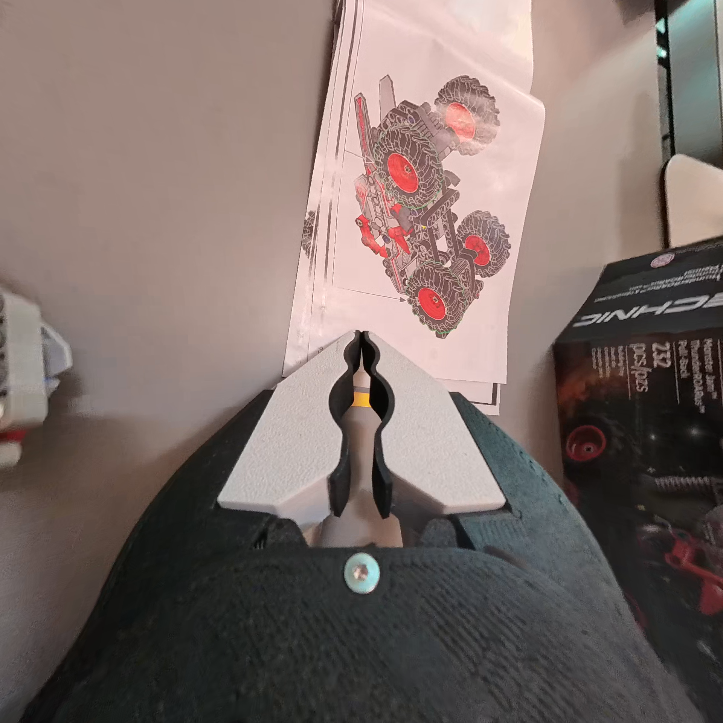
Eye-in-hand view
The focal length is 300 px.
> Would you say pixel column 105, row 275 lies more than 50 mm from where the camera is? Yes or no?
yes
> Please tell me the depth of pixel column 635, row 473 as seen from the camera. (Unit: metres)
0.167 m
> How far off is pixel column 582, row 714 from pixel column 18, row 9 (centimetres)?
24.1 cm
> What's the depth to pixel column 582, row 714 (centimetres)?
3.7 cm
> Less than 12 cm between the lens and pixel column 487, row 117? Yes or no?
no
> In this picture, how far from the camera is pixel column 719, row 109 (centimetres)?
30.9 cm
